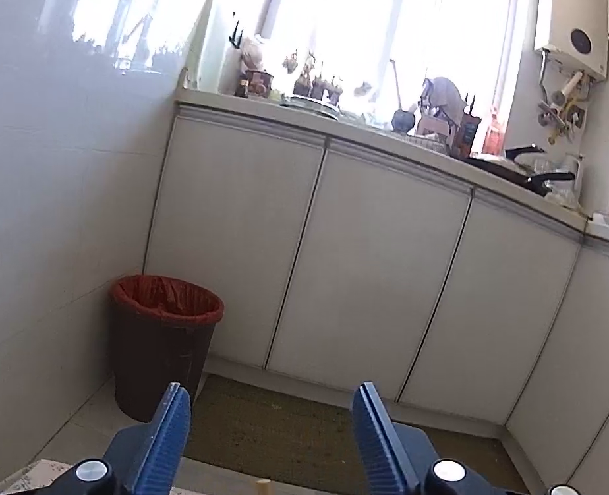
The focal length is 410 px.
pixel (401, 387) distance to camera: 111.9 cm
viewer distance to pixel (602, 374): 78.1 cm
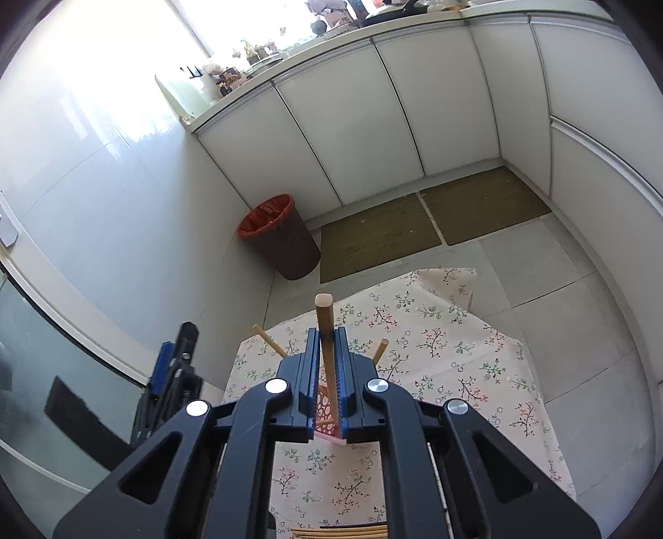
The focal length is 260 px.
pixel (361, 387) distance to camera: 8.0 cm
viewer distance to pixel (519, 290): 61.0 cm
